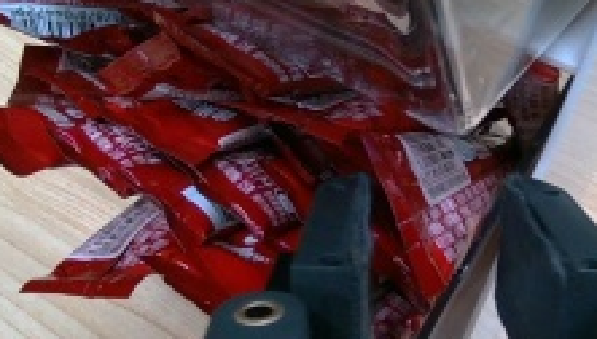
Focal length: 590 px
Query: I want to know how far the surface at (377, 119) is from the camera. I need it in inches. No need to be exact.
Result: 4
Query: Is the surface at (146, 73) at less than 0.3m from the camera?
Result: Yep
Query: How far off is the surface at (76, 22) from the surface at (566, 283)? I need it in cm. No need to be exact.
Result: 12
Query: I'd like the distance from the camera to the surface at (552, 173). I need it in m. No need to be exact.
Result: 0.12
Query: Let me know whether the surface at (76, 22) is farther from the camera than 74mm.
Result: Yep
